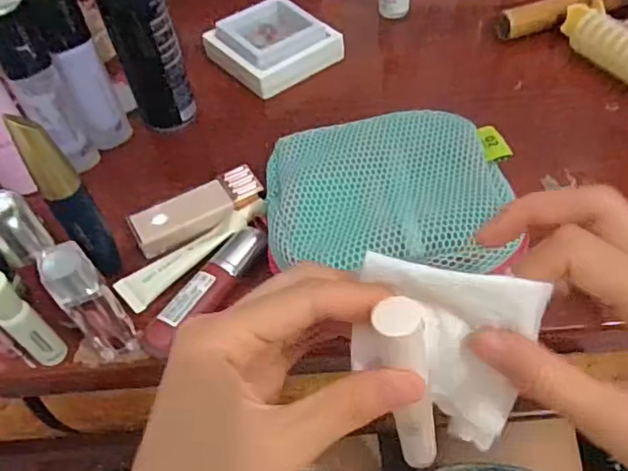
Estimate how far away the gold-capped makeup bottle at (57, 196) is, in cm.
31.6
